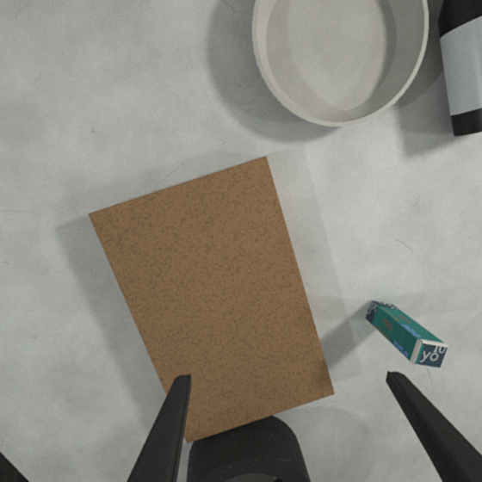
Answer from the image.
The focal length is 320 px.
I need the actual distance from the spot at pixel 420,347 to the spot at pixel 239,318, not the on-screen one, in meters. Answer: about 0.120 m
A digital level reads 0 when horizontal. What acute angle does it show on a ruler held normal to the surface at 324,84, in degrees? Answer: about 90 deg
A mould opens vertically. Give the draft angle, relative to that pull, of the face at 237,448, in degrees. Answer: about 0 deg
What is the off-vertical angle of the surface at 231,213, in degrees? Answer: about 90 deg
